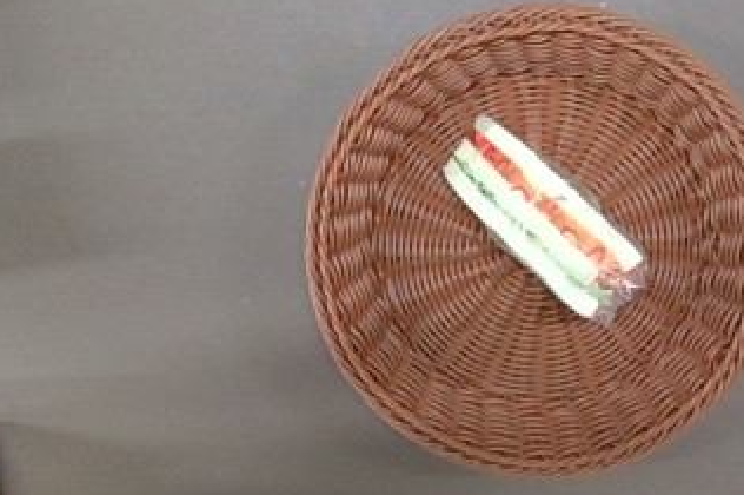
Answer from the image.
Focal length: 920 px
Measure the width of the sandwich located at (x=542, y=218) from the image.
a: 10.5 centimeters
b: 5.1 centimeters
b
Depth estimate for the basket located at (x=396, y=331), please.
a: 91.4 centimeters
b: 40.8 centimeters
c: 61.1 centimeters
c
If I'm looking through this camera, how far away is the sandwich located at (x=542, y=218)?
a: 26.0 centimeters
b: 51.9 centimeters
b
